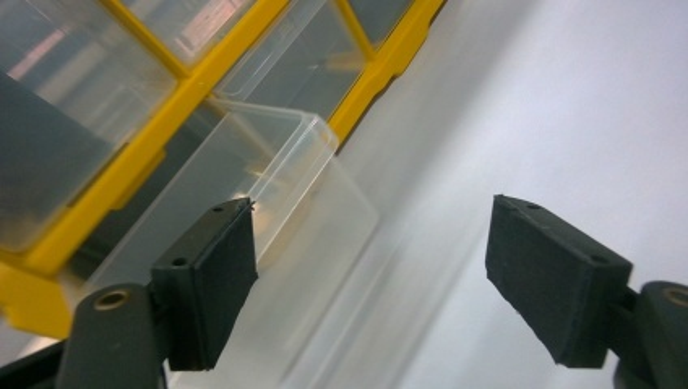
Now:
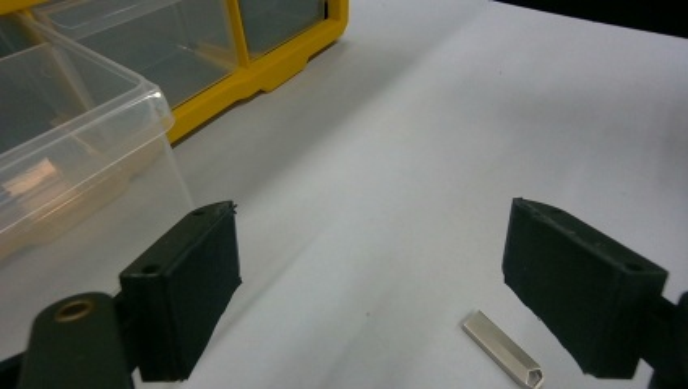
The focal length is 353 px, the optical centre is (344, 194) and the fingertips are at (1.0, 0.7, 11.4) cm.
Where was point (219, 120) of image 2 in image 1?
[366, 118]
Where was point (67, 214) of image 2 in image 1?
[278, 241]
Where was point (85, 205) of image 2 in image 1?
[287, 229]
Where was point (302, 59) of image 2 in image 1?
[424, 25]
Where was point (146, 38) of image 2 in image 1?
[286, 73]
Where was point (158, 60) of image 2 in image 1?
[299, 87]
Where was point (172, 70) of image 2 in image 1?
[312, 90]
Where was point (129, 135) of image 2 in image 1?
[308, 165]
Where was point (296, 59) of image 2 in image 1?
[417, 29]
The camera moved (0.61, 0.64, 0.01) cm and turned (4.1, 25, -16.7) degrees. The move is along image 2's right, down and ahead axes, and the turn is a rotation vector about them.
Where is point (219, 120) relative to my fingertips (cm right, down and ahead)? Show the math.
In image 1: (366, 118)
Lens distortion: small
Corrected for the turn = (366, 118) rotated by (-4.1, -25, 16.7) degrees = (228, 127)
Disparity in x = 228 - 219 = 9 px, too small to triangulate
Depth ~ 27.9 cm
Right of the camera = (x - centre x) * depth / focal length = (219 - 344) * 27.9 / 353 = -9.9 cm
Down from the camera = (y - centre y) * depth / focal length = (120 - 194) * 27.9 / 353 = -5.8 cm
Offset = (right, down, depth) - fingertips = (-9.9, -5.8, 27.9) - (1.0, 0.7, 11.4) = (-10.9, -6.5, 16.5) cm
Between the fingers? no
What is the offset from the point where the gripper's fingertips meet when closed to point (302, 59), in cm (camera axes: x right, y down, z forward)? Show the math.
In image 1: (424, 25)
Lens distortion: small
Corrected for the turn = (424, 25) rotated by (-4.1, -25, 16.7) degrees = (309, 66)
Disparity in x = 309 - 302 = 7 px, too small to triangulate
Depth ~ 32.3 cm
Right of the camera ~ -3.8 cm
Down from the camera ~ -12.5 cm
Offset = (right, down, depth) - fingertips = (-3.8, -12.5, 32.3) - (1.0, 0.7, 11.4) = (-4.8, -13.2, 20.9) cm
Between the fingers? no
